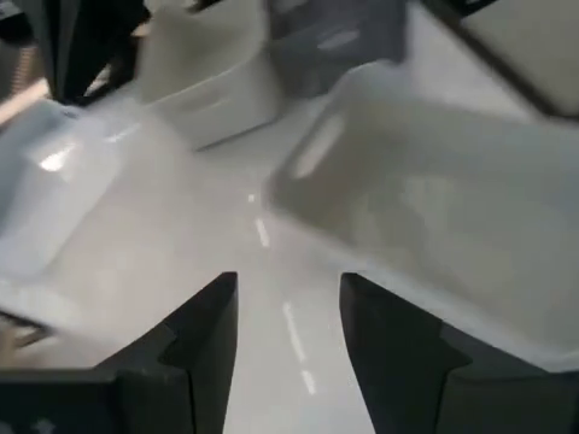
Give the depth of the whitish basket at column 457, row 229 relative to the camera. Measure in centimeters. No need to be exact.
Answer:
roughly 29 cm
So how far away from us is point column 367, row 353 in this picture (centimeters)? No need to be exact.
Answer:
roughly 9 cm
Could you estimate how far point column 118, row 236 is from the camera (centimeters)? No need to be exact.
Answer:
roughly 41 cm
Tell me the distance between the camera and point column 279, row 153. Measure in centimeters. No need to be exact.
Answer:
roughly 39 cm
Camera-to-point column 227, row 335 range (centimeters)? No need to be exact.
Answer:
roughly 8 cm
Which one's further back, point column 567, row 244 or point column 374, row 144?
Answer:
point column 374, row 144
What is the distance between the camera and point column 454, row 188 (centimeters)? No need to be exact.
Answer:
roughly 31 cm
